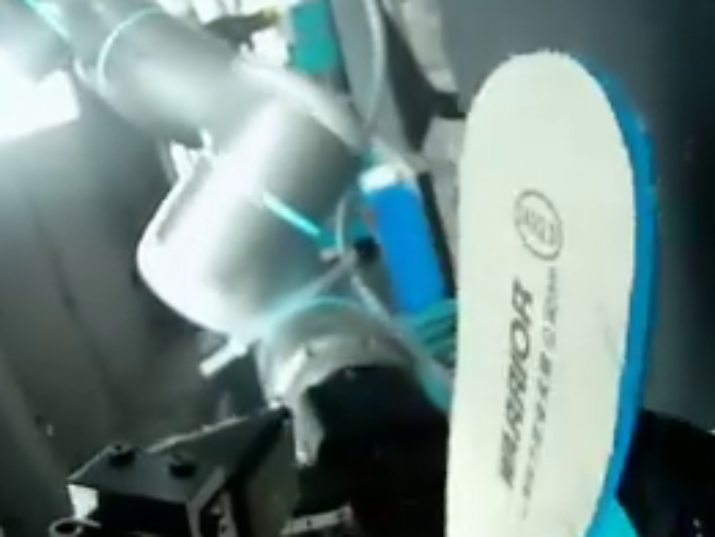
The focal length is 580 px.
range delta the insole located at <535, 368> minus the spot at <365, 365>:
-22 cm.
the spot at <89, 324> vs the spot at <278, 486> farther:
The spot at <89, 324>.
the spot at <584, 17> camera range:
31 cm.
